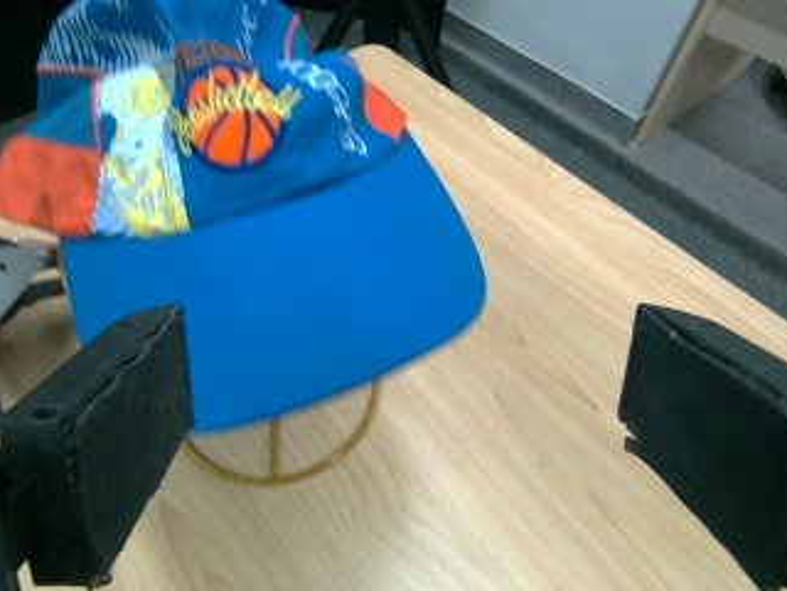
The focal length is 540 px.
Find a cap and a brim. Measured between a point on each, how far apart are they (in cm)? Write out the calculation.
Cap: pixel (217, 166), depth ≈ 17.4 cm
Brim: pixel (328, 286), depth ≈ 16.7 cm
Offset in the image plane ≈ 5.4 cm
Depth offset = 17.4 - 16.7 = 0.7 cm
Distance = √(offset in the image plane² + depth offset²) = √(5.4² + 0.7²) = 5.4 cm
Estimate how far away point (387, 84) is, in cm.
62.5
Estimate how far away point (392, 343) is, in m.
0.158
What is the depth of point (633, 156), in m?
1.463
